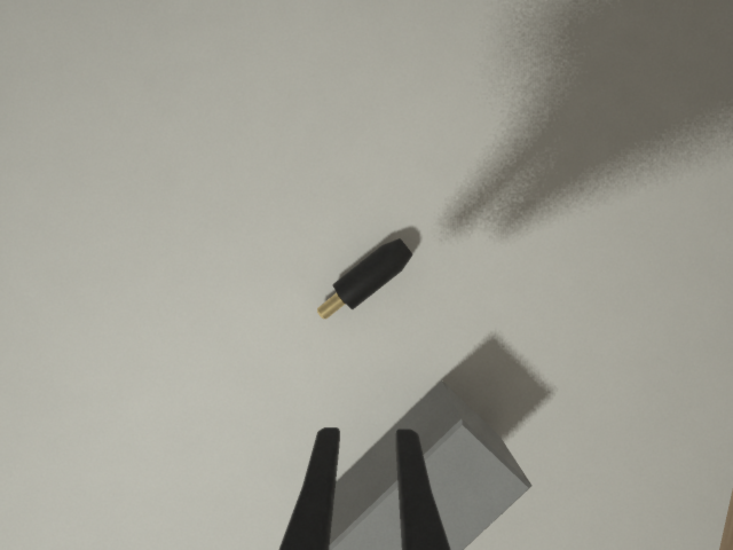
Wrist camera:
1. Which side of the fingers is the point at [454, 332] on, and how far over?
Roughly 3.3 cm to the right.
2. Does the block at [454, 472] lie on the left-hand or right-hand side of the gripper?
That's right.
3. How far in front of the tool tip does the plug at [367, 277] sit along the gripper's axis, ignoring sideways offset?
Roughly 7.1 cm ahead of the tips.
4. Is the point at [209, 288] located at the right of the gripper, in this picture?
No.
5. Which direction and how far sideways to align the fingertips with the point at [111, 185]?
Probably 9.7 cm to the left.
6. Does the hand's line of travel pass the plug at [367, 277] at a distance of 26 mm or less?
Yes.
